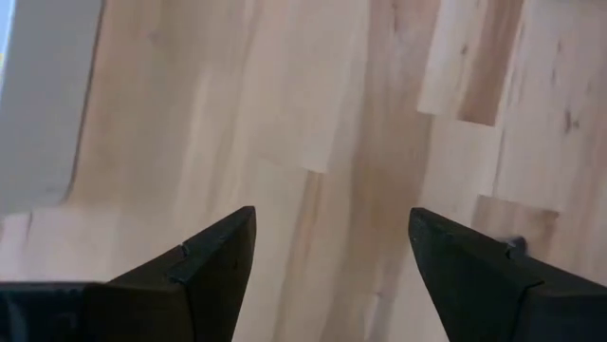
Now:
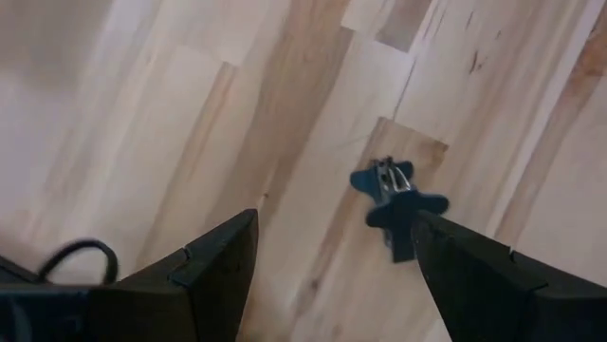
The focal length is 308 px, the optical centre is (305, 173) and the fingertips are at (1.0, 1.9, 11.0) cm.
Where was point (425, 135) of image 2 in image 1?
[531, 206]
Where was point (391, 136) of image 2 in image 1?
[495, 213]
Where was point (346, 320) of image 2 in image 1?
out of view
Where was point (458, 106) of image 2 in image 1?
[563, 170]
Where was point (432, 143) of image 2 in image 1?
[542, 213]
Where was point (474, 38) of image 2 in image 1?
[563, 95]
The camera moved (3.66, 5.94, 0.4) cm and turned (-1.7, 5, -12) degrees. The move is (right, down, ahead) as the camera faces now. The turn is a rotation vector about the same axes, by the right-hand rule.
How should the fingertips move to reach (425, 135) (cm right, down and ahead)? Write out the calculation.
In image 1: (531, 206)
Lens distortion: small
With the camera's turn undone = (531, 206) rotated by (1.7, -5, 12) degrees = (481, 236)
Shift in y = 236 − 135 = 101 px
Pixels from centre = 236 − 173 = 63 px
Depth = (focal length × move down − pixels from centre × move ahead) ÷ shift = (308 × 5.94 − 63 × 0.4) ÷ 101 = (1829.52 − 25.2) ÷ 101 = 1804.32 ÷ 101 = 17.9 cm
Right of the camera = (x − centre x) × depth ÷ focal length = (425 − 305) × 17.9 ÷ 308 = 7.0 cm
Down from the camera = (y − centre y) × depth ÷ focal length = (135 − 173) × 17.9 ÷ 308 = -2.2 cm
Offset = (right, down, depth) − fingertips = (7.0, -2.2, 17.9) − (1.0, 1.9, 11.0) = (6.0, -4.1, 6.9) cm
Is that point where the fingertips would close? no
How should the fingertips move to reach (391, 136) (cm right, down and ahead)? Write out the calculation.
In image 1: (495, 213)
Lens distortion: small
With the camera's turn undone = (495, 213) rotated by (1.7, -5, 12) degrees = (448, 236)
Shift in y = 236 − 136 = 100 px
Pixels from centre = 236 − 173 = 63 px
Depth = (focal length × move down − pixels from centre × move ahead) ÷ shift = (308 × 5.94 − 63 × 0.4) ÷ 100 = (1829.52 − 25.2) ÷ 100 = 1804.32 ÷ 100 = 18.0 cm
Right of the camera = (x − centre x) × depth ÷ focal length = (391 − 305) × 18.0 ÷ 308 = 5.0 cm
Down from the camera = (y − centre y) × depth ÷ focal length = (136 − 173) × 18.0 ÷ 308 = -2.2 cm
Offset = (right, down, depth) − fingertips = (5.0, -2.2, 18.0) − (1.0, 1.9, 11.0) = (4.0, -4.1, 7.0) cm
Is that point where the fingertips would close? no
